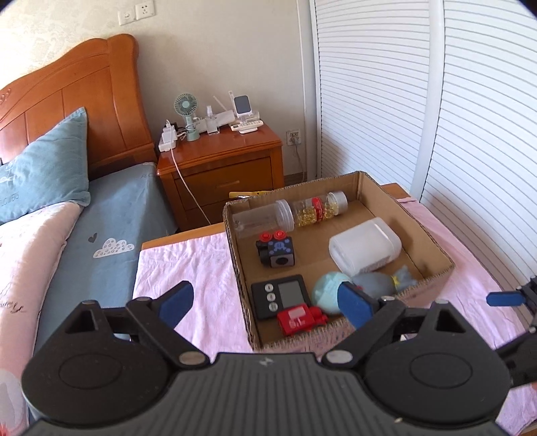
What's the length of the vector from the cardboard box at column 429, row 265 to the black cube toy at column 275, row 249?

~21.9 cm.

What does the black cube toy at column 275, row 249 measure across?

~5.0 cm.

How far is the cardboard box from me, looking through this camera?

~28.2 cm.

